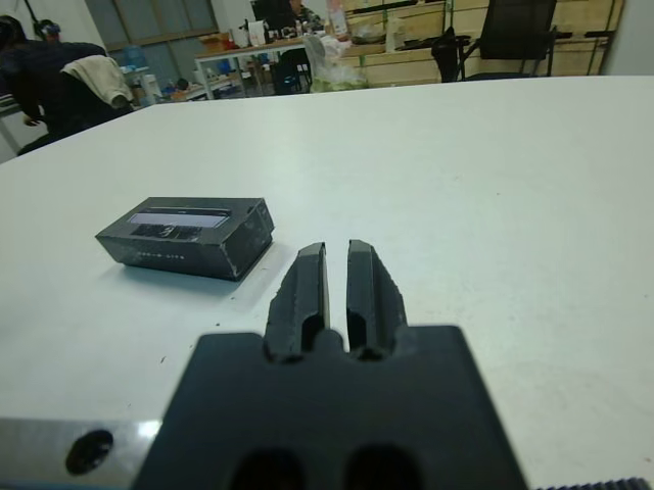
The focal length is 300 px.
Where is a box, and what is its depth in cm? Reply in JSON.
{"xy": [188, 236], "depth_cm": 19.5}
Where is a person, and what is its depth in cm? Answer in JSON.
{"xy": [40, 72], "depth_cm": 145.2}
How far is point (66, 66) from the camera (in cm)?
152.3
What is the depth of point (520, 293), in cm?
15.9
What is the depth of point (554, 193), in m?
0.23
